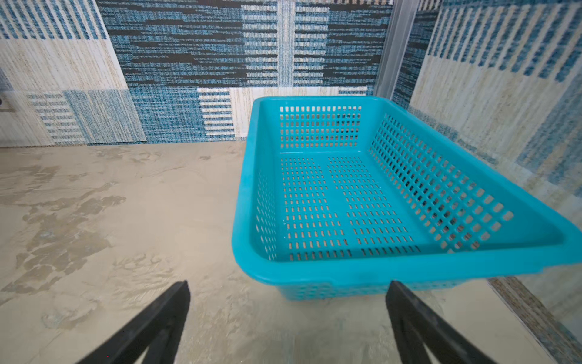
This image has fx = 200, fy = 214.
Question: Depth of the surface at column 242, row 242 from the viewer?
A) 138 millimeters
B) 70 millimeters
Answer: A

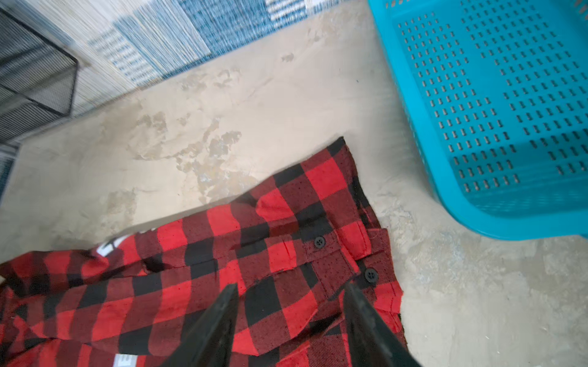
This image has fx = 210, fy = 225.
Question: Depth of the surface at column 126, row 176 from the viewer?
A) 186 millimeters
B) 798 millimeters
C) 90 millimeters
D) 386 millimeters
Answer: D

